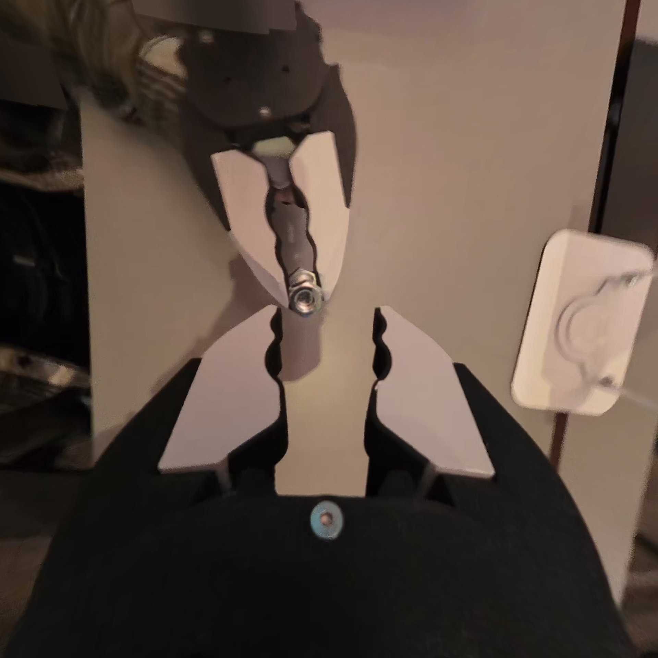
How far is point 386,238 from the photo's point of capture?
1.054ft

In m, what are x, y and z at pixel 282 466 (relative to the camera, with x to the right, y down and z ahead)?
(-0.057, 0.168, 0.338)

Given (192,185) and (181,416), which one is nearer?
(181,416)

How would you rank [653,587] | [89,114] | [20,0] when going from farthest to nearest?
[653,587], [89,114], [20,0]

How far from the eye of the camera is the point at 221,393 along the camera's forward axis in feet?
0.26

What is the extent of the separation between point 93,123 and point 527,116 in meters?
0.47

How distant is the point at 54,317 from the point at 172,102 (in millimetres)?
275

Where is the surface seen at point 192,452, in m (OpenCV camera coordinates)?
(-0.031, 0.028, 0.064)

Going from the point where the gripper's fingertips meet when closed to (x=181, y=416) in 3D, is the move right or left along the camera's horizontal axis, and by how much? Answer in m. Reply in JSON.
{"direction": "left", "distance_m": 0.038}

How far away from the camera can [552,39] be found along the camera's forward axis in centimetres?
31.7

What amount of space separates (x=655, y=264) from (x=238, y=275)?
1.804ft

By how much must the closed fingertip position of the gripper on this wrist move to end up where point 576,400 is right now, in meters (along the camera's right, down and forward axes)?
(0.343, 0.108, 0.238)

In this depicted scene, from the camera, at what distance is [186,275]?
296 mm

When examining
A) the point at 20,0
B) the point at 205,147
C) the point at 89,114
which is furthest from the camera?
the point at 89,114

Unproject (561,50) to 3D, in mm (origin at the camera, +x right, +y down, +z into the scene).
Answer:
(269, -323, 320)

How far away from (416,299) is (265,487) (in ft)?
1.02

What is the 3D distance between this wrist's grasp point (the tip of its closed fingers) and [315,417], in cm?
22.7

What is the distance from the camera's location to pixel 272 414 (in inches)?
2.87

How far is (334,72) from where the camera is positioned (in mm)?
147

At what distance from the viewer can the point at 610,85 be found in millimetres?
334

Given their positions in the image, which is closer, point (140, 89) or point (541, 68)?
point (140, 89)

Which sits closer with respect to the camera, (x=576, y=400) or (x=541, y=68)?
(x=541, y=68)

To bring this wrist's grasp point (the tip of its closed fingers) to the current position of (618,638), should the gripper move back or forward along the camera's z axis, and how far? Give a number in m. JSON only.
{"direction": "back", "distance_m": 0.103}

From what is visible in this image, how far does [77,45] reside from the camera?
21.1 cm

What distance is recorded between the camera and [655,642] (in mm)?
1549

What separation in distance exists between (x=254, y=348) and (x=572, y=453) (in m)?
0.51

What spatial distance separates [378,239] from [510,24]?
0.28 m
